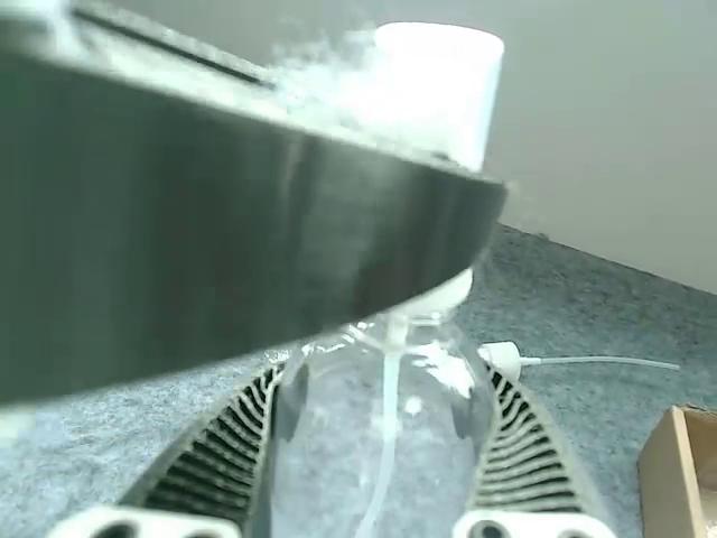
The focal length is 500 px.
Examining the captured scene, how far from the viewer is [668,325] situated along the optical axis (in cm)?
37.4

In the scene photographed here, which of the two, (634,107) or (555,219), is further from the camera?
(555,219)

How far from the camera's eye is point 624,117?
38.7 cm

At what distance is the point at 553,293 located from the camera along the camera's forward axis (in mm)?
384

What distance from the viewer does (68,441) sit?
0.736ft

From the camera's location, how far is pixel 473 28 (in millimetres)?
396

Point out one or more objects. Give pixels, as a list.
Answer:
- clear bottle (382,448)

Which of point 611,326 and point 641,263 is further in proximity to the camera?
point 641,263

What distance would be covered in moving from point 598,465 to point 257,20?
44.2 cm

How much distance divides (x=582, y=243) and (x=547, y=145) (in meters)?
0.094

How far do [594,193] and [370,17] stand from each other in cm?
23.7

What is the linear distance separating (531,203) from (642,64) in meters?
0.132

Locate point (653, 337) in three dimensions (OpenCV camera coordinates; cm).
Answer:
(20.0, 4.9, 35.9)

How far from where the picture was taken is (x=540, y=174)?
0.430 meters

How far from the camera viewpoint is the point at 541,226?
451 mm

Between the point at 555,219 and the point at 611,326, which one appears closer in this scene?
the point at 611,326

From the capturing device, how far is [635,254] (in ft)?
1.420

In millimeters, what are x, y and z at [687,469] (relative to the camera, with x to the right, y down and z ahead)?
(135, 86, 216)
